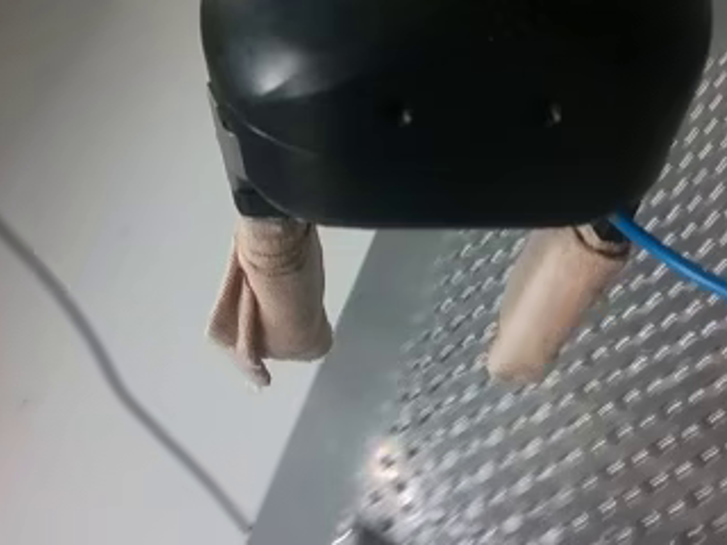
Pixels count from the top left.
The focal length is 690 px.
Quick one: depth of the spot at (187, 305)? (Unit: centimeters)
Approximately 47.3 centimeters.
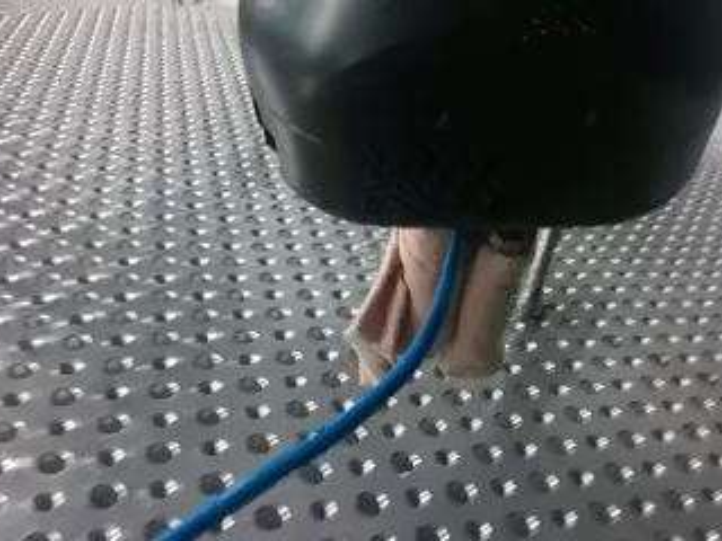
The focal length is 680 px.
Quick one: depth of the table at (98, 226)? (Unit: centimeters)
Approximately 32.2 centimeters.
